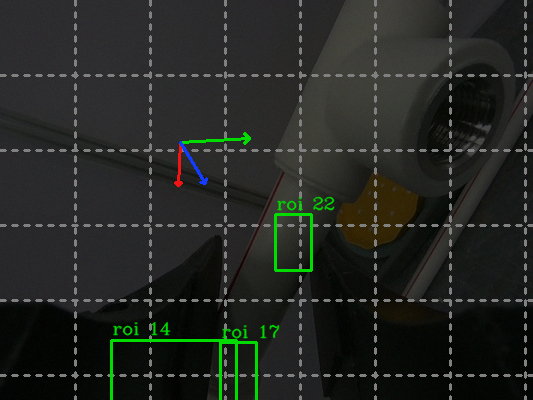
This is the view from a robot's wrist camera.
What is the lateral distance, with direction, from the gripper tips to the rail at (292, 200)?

Right: 0.9 centimetres

